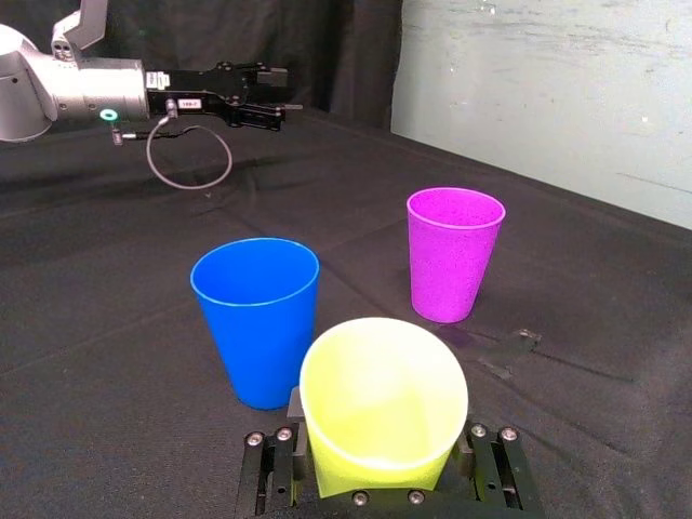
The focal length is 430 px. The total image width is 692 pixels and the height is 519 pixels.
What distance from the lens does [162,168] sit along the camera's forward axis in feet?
1.89

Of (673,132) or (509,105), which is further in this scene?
(509,105)

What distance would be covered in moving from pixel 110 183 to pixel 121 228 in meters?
0.14

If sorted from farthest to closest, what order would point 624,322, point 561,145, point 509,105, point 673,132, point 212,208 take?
point 509,105 > point 561,145 > point 673,132 > point 212,208 > point 624,322

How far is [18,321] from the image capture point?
0.999 feet

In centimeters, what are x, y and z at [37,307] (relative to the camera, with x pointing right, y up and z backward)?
(-23.6, -3.1, -31.8)

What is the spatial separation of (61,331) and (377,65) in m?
0.81

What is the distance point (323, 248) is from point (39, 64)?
291 mm

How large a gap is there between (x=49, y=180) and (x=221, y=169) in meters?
0.21

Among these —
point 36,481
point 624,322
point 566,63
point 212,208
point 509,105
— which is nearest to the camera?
point 36,481

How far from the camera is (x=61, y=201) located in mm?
482

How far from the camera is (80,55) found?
37.2 centimetres

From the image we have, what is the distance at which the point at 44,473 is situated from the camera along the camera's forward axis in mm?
207

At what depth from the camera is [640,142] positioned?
66.1cm

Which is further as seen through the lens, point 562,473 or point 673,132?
point 673,132

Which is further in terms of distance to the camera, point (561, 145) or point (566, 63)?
point (561, 145)

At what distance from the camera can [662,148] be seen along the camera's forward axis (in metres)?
0.64

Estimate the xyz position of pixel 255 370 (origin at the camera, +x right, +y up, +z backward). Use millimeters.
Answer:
(-48, -53, -216)

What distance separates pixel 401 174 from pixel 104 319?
15.16 inches

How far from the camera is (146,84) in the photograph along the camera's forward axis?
401 millimetres

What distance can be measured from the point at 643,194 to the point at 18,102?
2.699 feet

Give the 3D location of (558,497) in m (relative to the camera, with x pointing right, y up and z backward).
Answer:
(0.097, -0.108, -0.197)

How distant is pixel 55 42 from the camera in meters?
0.35
